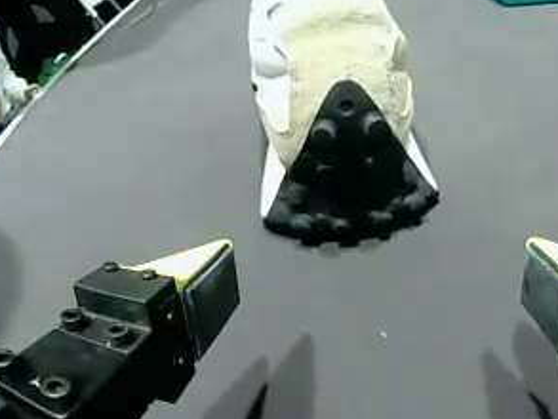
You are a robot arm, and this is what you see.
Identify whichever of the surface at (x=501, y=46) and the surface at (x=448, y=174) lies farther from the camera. the surface at (x=501, y=46)
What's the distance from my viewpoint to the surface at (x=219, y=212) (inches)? around 9.4 in
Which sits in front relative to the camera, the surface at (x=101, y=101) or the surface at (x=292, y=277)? the surface at (x=292, y=277)
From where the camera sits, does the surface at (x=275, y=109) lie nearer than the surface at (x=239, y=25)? yes
